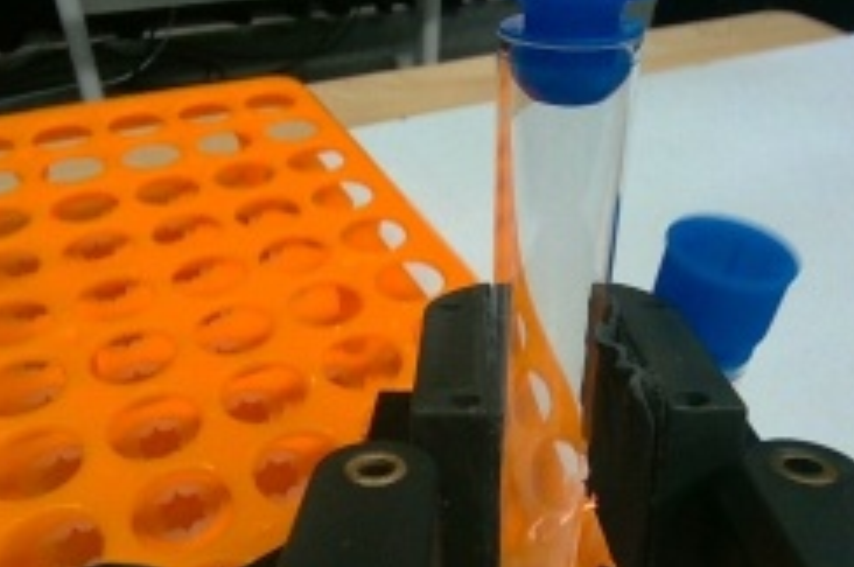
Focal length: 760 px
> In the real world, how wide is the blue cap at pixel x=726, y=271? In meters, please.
0.015 meters
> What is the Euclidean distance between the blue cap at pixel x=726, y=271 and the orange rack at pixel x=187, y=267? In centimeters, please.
14.6 centimeters
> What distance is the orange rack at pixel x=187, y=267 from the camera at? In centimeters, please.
19.4 centimeters
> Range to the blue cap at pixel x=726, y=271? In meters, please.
0.091 meters
